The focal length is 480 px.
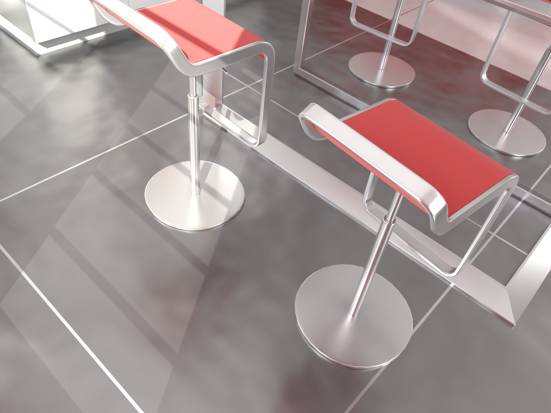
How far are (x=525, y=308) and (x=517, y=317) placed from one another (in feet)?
0.20

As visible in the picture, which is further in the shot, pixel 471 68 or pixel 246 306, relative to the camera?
pixel 471 68

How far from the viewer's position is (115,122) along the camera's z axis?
234 centimetres

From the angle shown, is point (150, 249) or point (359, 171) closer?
point (150, 249)

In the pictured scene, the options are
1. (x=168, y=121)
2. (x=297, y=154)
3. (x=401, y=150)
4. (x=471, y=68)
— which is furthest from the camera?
(x=471, y=68)

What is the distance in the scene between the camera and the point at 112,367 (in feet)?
4.83

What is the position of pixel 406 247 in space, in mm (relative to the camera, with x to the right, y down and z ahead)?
(528, 166, 1924)

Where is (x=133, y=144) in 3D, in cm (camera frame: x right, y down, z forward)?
(-67, -29, 223)

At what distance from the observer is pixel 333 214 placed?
204 centimetres

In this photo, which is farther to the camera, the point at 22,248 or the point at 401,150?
the point at 22,248

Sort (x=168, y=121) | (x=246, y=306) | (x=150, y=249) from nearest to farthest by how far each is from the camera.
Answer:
(x=246, y=306) < (x=150, y=249) < (x=168, y=121)

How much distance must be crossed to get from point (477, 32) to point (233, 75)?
77.7 inches

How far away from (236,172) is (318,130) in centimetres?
105

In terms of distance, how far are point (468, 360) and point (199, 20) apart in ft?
4.74

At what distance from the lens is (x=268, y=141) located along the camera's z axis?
2290 mm

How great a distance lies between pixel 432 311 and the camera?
68.4 inches

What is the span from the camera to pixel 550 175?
2.39m

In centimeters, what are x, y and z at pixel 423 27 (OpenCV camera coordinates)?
(109, -132, 351)

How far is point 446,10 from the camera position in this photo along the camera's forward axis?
12.4 ft

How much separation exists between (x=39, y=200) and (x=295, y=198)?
105 centimetres

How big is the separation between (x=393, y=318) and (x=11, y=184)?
161cm

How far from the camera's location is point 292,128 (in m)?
2.45

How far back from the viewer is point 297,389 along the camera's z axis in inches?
58.4
